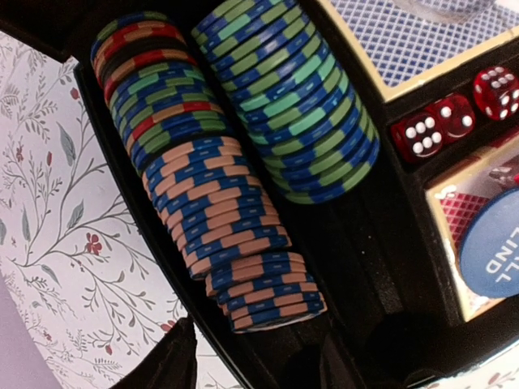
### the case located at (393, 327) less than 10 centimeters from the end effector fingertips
yes

